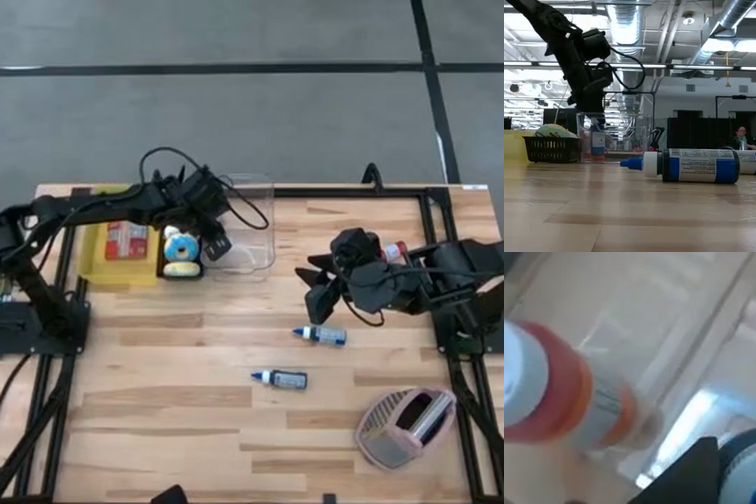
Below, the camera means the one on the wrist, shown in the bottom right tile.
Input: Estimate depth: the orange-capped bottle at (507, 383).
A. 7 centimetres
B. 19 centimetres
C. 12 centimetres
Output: C.
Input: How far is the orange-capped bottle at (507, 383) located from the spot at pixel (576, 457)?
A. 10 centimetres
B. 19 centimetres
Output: A.
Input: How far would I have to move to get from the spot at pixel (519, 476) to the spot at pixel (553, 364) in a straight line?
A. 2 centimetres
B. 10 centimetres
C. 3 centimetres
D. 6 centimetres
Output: B.
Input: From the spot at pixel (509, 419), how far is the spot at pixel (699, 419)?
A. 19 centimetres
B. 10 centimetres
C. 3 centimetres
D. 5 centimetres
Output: B.
